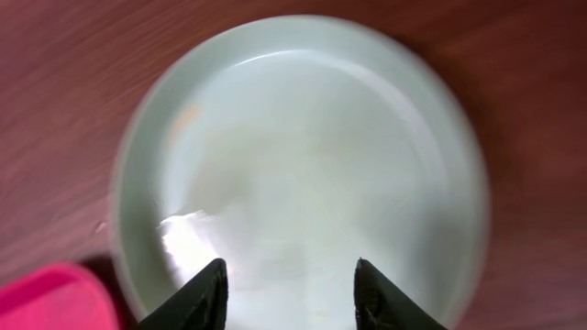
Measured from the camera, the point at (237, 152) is 17.5 cm away.
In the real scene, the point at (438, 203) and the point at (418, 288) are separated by 4.2 cm, point to point.
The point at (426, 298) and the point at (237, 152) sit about 12.4 cm from each other.
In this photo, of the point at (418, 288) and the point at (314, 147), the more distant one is the point at (314, 147).
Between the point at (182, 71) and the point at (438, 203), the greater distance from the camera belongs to the point at (182, 71).
